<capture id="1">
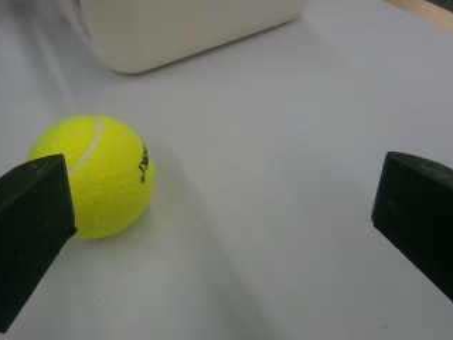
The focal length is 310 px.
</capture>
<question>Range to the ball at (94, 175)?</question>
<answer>5.4 inches</answer>
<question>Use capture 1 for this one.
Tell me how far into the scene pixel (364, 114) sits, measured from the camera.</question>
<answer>10.5 inches</answer>
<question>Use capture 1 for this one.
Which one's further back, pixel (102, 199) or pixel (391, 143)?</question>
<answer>pixel (391, 143)</answer>
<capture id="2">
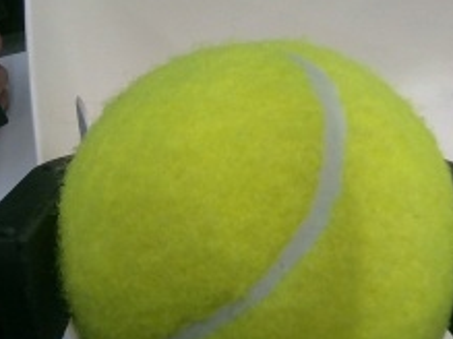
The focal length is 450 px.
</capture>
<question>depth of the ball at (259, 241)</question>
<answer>2.4 inches</answer>
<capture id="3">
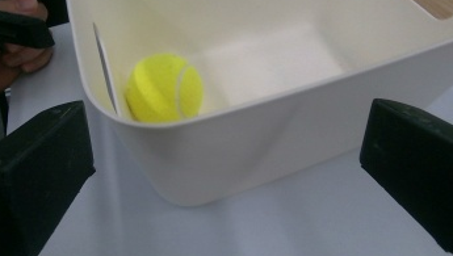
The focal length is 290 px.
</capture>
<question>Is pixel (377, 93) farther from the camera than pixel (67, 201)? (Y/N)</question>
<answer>Y</answer>
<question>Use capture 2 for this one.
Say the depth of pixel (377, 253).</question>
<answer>2.5 inches</answer>
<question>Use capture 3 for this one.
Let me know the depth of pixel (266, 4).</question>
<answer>12.0 inches</answer>
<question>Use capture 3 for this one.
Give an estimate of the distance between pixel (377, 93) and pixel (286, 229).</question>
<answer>5.1 inches</answer>
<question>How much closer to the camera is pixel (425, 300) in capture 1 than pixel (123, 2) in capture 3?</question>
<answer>2.3 inches</answer>
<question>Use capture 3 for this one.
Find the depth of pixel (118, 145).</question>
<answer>10.5 inches</answer>
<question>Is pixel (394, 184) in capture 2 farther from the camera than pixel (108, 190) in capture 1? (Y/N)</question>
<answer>N</answer>
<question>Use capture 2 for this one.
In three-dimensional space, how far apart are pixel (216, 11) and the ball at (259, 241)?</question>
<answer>7.5 inches</answer>
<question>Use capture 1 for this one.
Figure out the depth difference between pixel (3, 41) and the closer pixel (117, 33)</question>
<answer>2.6 inches</answer>
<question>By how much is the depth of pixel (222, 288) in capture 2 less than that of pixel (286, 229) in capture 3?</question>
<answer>6.9 inches</answer>
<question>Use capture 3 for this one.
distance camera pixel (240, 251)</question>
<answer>8.8 inches</answer>
